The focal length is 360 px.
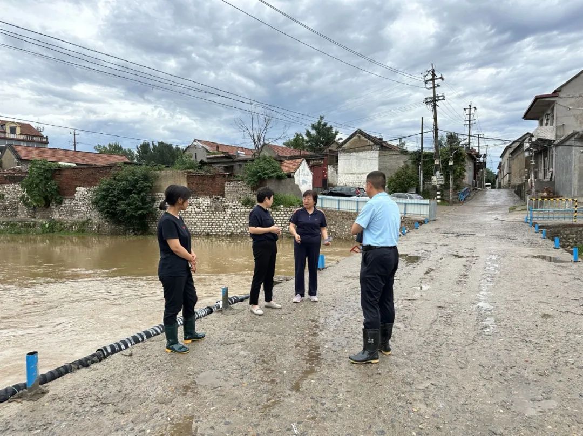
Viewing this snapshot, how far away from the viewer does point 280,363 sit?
10.9 ft

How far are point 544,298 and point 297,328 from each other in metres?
3.96

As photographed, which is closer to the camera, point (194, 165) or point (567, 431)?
point (567, 431)

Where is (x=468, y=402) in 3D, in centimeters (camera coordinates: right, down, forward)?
(131, 137, 265)

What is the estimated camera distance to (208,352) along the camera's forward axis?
11.7ft

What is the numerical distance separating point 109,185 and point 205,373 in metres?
23.2

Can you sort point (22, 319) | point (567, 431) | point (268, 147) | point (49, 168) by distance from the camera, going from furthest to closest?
point (268, 147)
point (49, 168)
point (22, 319)
point (567, 431)

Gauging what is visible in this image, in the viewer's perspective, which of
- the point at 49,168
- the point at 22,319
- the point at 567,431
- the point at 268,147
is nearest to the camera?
the point at 567,431

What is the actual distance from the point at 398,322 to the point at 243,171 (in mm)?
22427

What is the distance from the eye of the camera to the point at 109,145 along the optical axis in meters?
68.6

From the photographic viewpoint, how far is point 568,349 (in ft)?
11.6

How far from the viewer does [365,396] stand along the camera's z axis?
8.96 ft

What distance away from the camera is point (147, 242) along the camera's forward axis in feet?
66.5

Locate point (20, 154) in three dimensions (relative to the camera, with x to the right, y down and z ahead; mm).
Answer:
(-23796, -5564, 31266)

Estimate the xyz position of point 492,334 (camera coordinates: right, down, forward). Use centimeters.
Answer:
(224, 130, 397)

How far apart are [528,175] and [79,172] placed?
3764 cm

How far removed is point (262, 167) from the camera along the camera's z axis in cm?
2245

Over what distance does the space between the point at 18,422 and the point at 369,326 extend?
2.75m

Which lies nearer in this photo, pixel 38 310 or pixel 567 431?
pixel 567 431

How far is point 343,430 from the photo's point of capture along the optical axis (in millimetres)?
2344

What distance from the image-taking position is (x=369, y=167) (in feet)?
114

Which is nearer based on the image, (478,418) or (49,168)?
(478,418)

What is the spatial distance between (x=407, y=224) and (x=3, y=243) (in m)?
22.1
